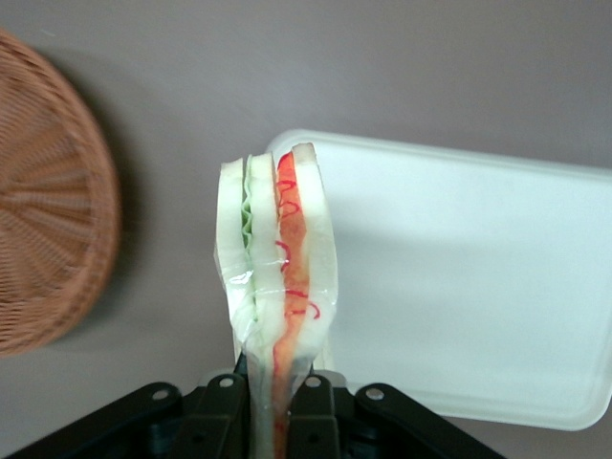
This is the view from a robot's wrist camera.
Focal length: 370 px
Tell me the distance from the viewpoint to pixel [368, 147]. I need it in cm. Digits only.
34.3
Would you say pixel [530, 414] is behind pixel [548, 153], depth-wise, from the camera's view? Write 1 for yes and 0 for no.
1
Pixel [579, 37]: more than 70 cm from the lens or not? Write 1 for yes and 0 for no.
0
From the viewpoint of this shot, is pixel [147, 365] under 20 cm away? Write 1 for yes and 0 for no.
0
